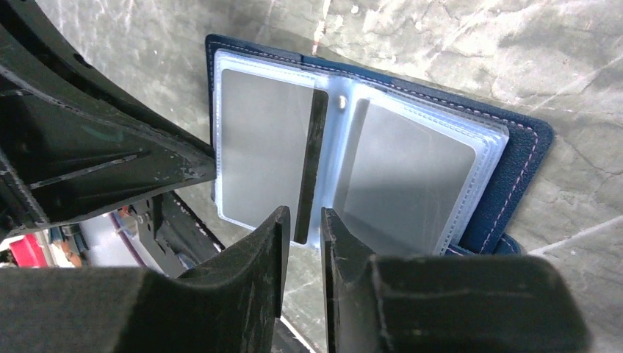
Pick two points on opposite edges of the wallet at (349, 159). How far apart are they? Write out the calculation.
Real size: about 14.3 cm
Edge pixels: (210, 128), (519, 198)
Size in the image = sqrt((519 - 210)^2 + (198 - 128)^2) = 317 px
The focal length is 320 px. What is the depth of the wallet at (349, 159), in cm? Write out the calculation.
Distance from the camera = focal length * real size / size in the image = 320 * 14.3 / 317 = 14.4 cm
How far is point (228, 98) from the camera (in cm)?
15.5
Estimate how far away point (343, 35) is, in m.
0.137
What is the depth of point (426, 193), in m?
0.119
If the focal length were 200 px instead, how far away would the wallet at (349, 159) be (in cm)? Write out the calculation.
Distance from the camera = focal length * real size / size in the image = 200 * 14.3 / 317 = 9.0 cm
